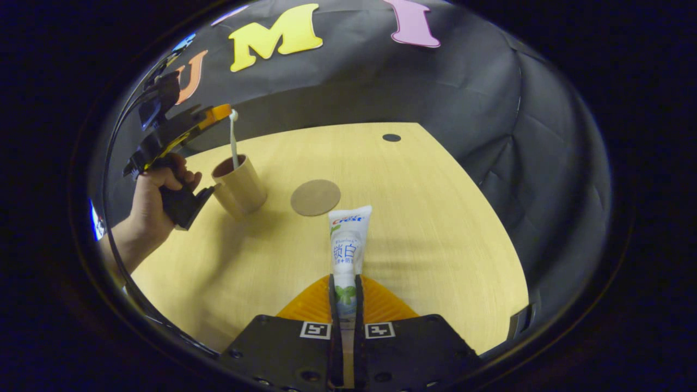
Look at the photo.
Straight-line distance, point x=408, y=301 to the tabletop at x=425, y=218: 151 millimeters.
Measured point to point, point x=449, y=234 and point x=398, y=97 are 505 millimeters apart.
Of point x=398, y=97 and the tabletop at x=425, y=218, the one sitting further away is point x=398, y=97.
Along the camera's viewing axis, point x=241, y=230 is 264 millimeters out.
Point x=408, y=301 is at a depth of 175 millimeters.
